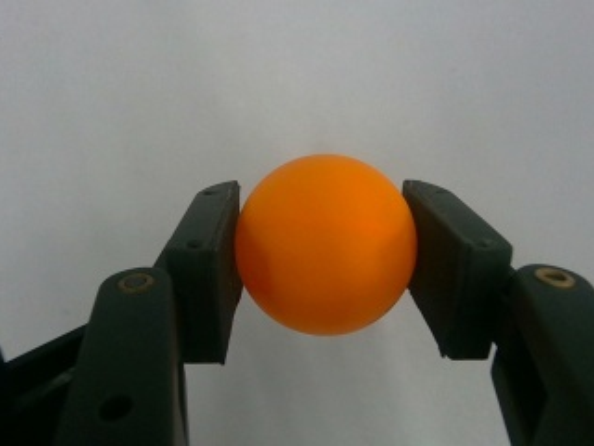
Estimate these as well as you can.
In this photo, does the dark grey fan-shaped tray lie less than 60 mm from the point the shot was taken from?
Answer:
This photo doesn't show any dark grey fan-shaped tray.
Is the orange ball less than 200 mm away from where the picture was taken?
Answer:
yes
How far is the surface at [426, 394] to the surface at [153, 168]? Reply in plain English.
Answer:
From the surface at [426, 394] to the surface at [153, 168] it is 136 mm.
